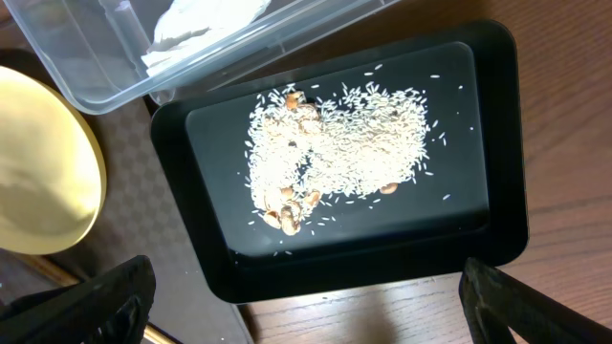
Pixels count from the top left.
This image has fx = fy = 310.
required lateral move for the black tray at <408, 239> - Right.
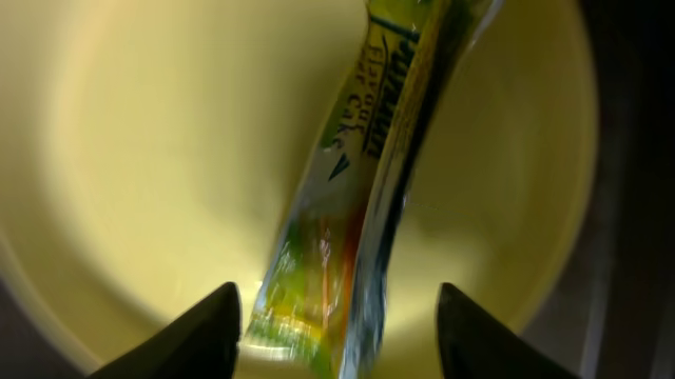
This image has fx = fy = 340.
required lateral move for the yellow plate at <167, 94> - Left.
